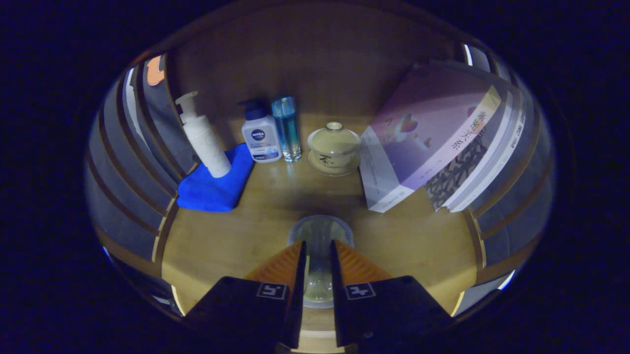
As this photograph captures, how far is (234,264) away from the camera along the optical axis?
0.491 feet

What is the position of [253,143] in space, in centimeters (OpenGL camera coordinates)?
(-11.1, 6.8, -24.3)

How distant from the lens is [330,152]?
0.704 feet

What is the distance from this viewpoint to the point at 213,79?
0.535 feet

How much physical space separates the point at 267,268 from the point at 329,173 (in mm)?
190

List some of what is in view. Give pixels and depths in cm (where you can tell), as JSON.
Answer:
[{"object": "book", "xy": [424, 132], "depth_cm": 13.6}, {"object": "wooden countertop", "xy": [221, 236], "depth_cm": 17.8}, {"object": "pump bottle", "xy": [260, 133], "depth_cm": 23.0}, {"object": "clear glass cup", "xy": [320, 236]}, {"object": "lidded cup", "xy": [334, 142], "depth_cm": 22.0}]

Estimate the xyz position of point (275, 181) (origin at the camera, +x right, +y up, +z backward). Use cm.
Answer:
(-7.2, -0.4, -25.3)

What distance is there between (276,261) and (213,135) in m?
0.23

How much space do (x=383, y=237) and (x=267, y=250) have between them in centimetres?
14.6

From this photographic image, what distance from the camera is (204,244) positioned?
0.538ft

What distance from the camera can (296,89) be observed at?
20.5cm

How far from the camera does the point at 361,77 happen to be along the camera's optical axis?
0.608 ft

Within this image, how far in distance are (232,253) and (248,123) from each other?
0.22 m

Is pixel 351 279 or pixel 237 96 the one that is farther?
pixel 237 96

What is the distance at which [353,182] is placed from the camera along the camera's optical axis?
24.8cm

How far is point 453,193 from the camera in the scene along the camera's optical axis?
6.30 inches

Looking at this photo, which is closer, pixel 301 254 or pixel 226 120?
pixel 301 254

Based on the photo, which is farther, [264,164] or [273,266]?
[264,164]
